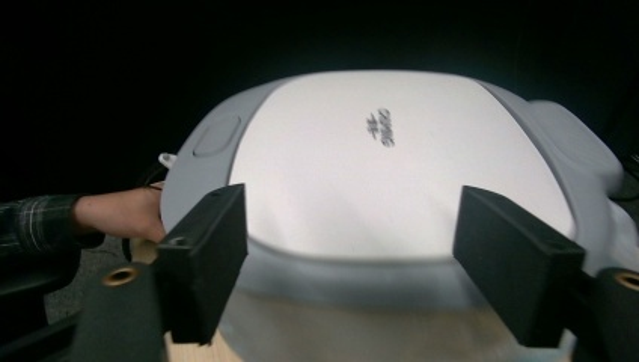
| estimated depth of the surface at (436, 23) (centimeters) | 125.6 |
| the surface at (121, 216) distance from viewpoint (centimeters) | 37.7 |
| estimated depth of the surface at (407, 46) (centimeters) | 128.2 |
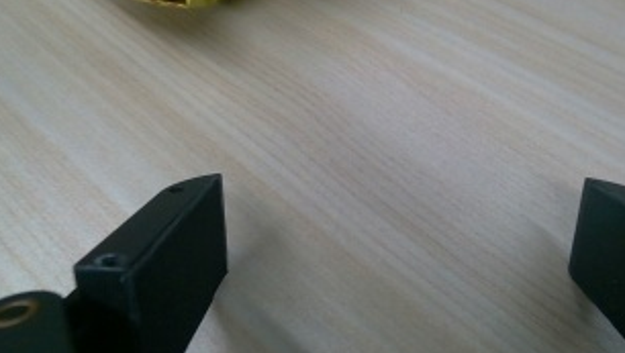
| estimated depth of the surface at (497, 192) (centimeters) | 10.7 |
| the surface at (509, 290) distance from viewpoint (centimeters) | 9.8 |
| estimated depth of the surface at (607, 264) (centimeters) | 7.4 |
